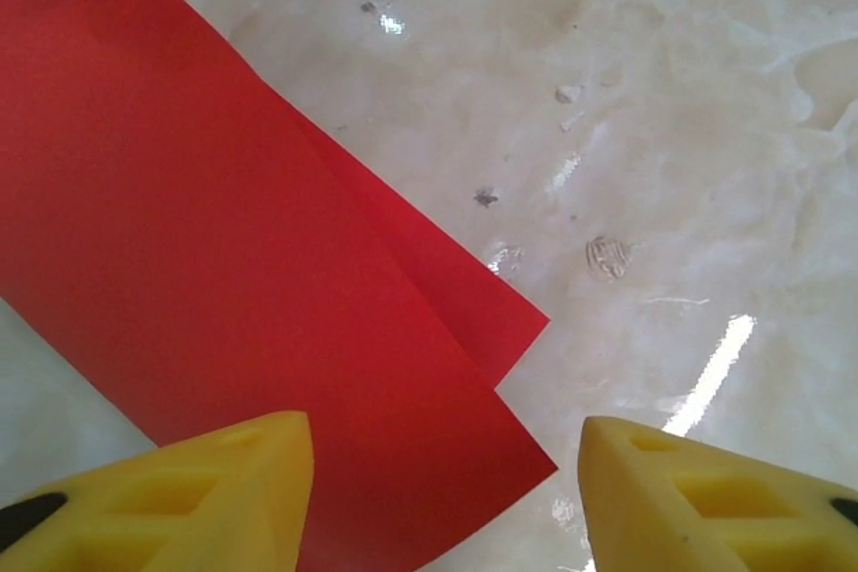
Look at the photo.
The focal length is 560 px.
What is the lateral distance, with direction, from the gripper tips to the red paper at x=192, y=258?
Looks like 2.8 in to the left.

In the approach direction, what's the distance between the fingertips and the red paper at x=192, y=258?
About 2.6 in, forward only.

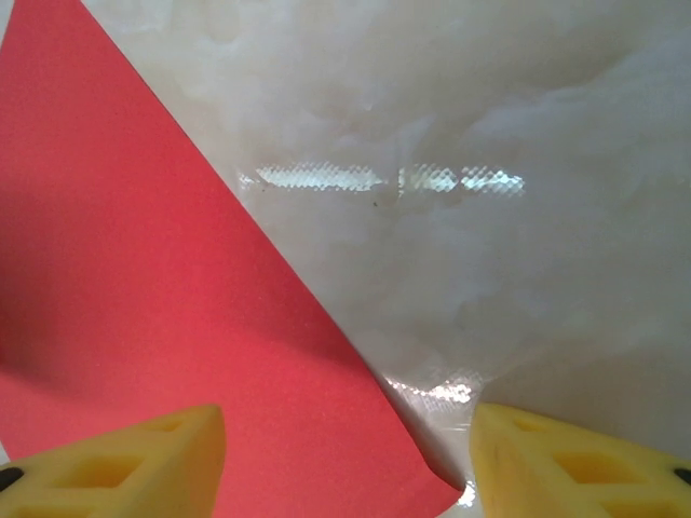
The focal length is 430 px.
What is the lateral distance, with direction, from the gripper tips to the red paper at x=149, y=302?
Looks like 2.4 in to the left.

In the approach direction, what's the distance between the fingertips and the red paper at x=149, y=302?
About 1.7 in, forward only.

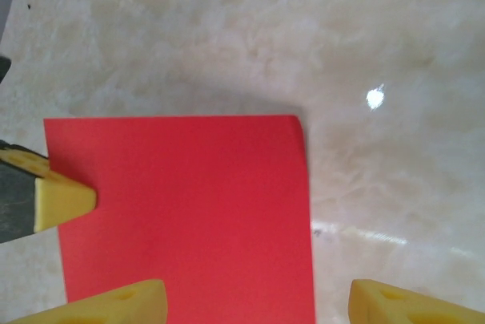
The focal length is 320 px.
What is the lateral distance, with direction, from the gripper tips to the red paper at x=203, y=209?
Looks like 1.6 in to the left.

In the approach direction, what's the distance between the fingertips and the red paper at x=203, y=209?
About 5.3 in, forward only.

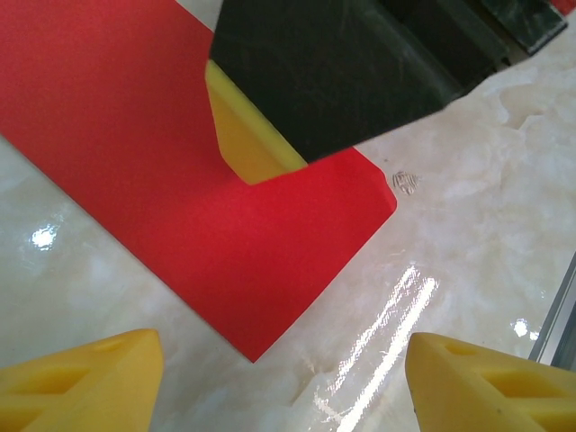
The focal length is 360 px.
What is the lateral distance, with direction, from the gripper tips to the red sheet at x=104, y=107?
Looks like 3.5 in to the left.

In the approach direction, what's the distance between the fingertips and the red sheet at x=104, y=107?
About 4.2 in, forward only.

